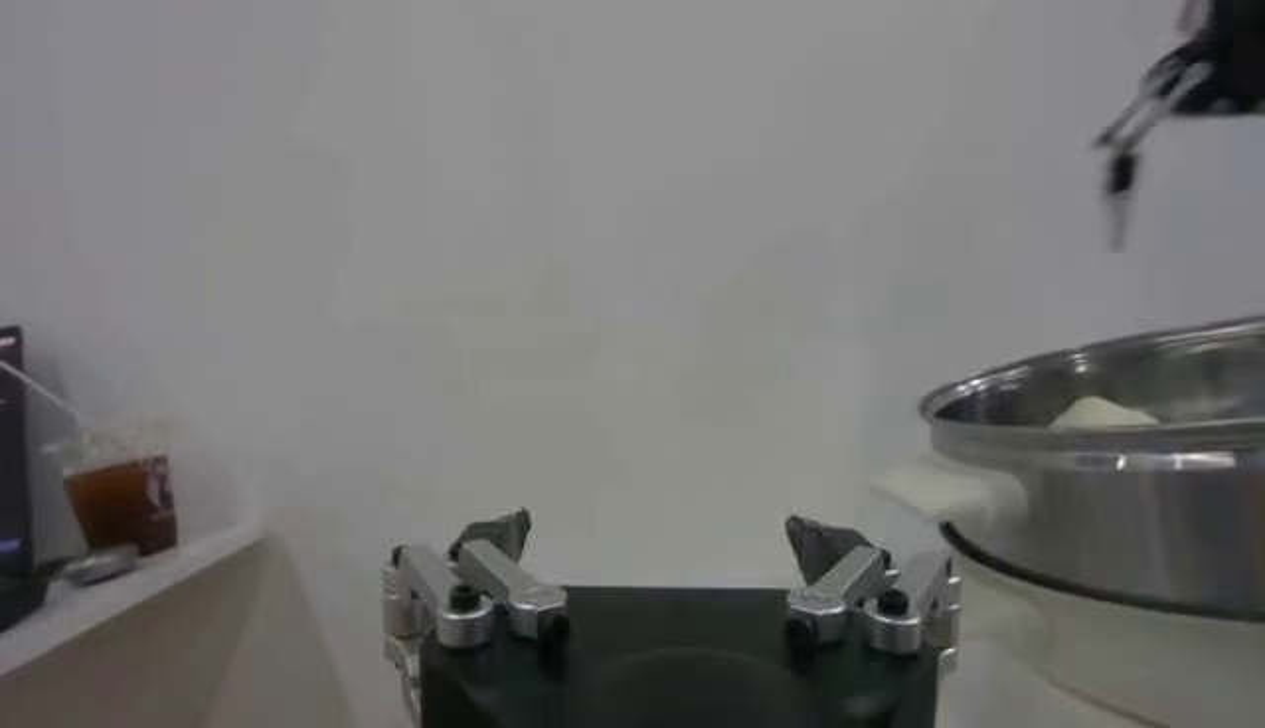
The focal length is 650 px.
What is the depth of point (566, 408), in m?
0.697
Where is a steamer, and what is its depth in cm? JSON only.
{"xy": [1107, 475], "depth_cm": 26.9}
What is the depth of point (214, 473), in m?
0.704
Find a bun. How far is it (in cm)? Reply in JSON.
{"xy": [1101, 410], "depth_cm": 41.3}
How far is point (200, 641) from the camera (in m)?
0.726
